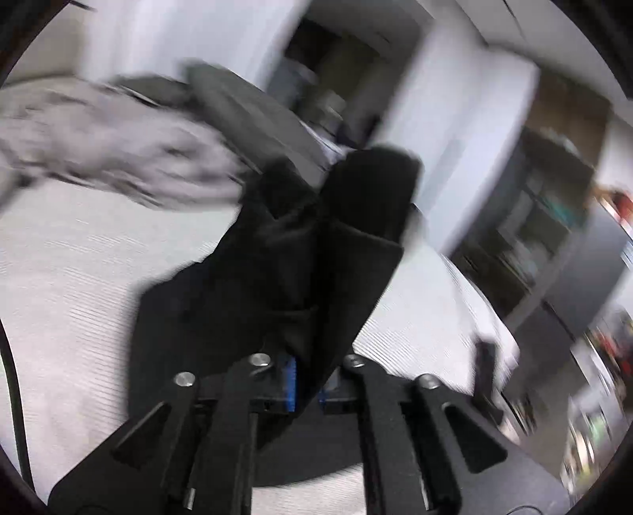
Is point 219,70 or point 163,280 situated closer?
point 163,280

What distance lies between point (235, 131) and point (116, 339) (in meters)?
0.667

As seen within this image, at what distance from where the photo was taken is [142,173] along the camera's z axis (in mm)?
508

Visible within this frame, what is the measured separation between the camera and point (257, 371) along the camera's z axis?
2.85 inches

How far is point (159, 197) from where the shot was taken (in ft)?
1.805

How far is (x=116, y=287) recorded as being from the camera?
1.057ft

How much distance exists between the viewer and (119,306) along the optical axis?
30.1cm

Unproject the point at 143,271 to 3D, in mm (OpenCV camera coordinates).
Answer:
(-320, 32, 384)

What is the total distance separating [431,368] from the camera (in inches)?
19.25

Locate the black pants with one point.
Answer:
(277, 277)

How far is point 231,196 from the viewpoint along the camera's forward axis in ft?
2.268

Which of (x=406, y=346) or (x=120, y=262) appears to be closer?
(x=120, y=262)

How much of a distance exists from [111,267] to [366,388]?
48.1 centimetres

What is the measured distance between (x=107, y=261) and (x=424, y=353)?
0.726 metres

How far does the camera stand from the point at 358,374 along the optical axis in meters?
0.073

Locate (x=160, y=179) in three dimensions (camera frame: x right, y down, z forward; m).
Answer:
(-0.400, -0.199, 0.535)

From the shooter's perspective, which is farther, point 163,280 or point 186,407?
point 163,280

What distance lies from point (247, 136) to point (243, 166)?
99 mm
